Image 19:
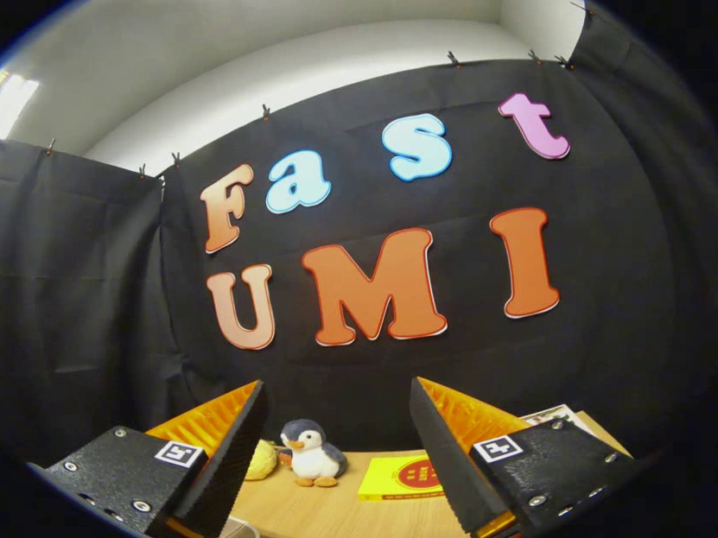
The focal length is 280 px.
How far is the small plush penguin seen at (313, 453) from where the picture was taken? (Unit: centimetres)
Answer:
51.4 centimetres
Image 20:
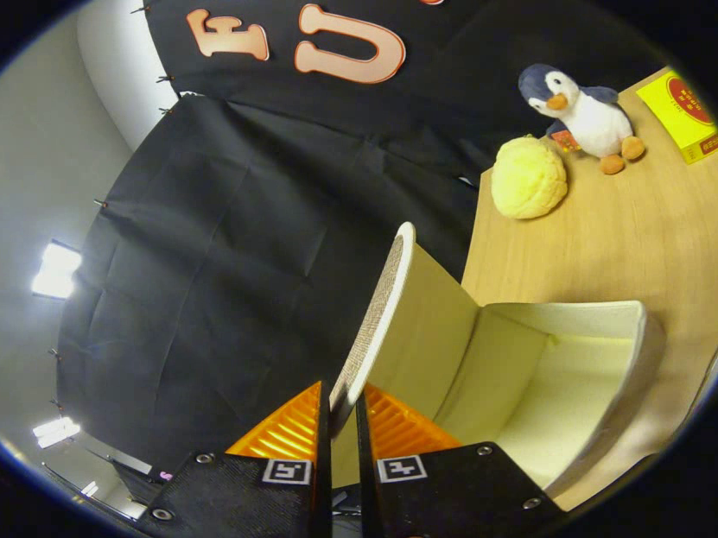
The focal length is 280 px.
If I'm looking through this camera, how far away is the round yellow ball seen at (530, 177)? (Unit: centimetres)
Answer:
41.6 centimetres
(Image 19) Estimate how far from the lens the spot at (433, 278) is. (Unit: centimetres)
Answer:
72.3 centimetres
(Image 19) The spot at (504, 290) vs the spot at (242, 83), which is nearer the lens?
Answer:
the spot at (504, 290)
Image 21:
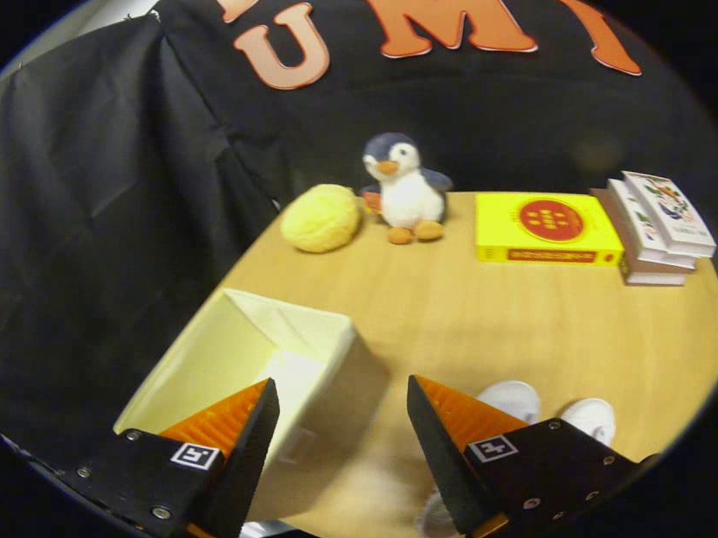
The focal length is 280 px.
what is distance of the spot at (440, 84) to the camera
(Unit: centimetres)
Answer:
49.7 centimetres
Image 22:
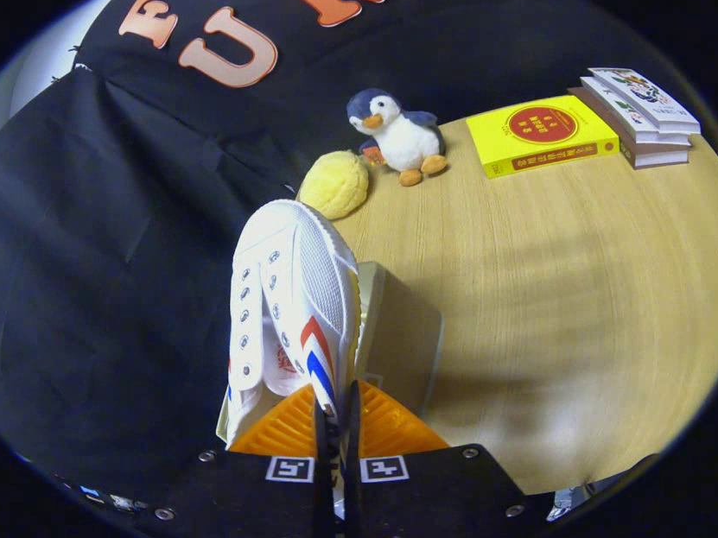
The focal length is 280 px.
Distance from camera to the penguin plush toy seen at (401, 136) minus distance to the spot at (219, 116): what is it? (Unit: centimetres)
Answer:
-29.5 centimetres
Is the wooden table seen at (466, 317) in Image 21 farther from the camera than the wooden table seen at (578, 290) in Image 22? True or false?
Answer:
true
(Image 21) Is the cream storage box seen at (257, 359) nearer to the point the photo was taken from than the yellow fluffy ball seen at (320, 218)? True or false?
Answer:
true
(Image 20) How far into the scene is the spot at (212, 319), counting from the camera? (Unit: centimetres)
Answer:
88.3 centimetres
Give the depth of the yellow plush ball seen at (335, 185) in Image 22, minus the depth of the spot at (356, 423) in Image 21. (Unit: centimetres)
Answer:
27.1 centimetres
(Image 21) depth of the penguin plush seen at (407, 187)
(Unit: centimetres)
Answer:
48.8 centimetres
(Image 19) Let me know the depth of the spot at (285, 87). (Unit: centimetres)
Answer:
119.5 centimetres
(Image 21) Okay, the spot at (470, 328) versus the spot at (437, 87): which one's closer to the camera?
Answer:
the spot at (470, 328)
